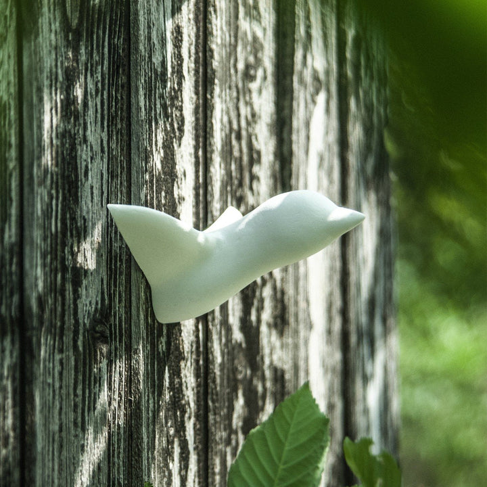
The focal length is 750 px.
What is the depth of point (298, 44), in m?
0.524
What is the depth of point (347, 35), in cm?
56.3
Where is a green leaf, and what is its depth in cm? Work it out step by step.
Pixel: (284, 447)
Opposite edges: (245, 486), (319, 410)
Span in pixels = sqrt((319 - 245)^2 + (486 - 410)^2) = 106 px
True span: about 5.8 cm
Depth = focal length * true span / span in pixels = 750 * 5.8 / 106 = 41.0 cm
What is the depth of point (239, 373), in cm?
48.5
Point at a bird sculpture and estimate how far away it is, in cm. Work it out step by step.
Pixel: (226, 249)
Opposite edges: (141, 267), (364, 216)
Span in pixels = sqrt((364 - 141)^2 + (267 - 216)^2) = 229 px
True span: about 12.7 cm
Depth = focal length * true span / span in pixels = 750 * 12.7 / 229 = 41.6 cm
